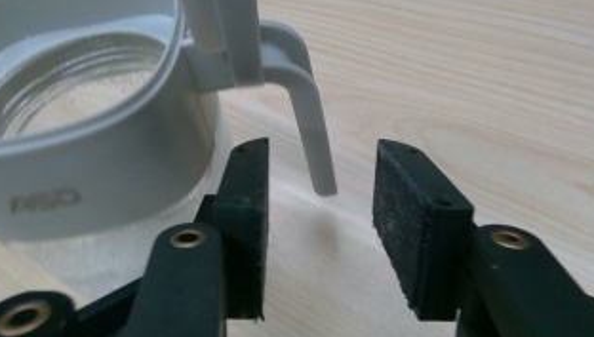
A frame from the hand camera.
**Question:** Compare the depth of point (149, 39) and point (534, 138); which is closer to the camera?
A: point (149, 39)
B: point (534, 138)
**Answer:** A: point (149, 39)

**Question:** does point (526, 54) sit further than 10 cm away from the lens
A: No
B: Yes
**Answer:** B: Yes

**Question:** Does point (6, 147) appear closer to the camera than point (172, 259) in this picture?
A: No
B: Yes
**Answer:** A: No

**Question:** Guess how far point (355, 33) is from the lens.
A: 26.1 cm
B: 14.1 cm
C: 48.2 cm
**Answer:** A: 26.1 cm

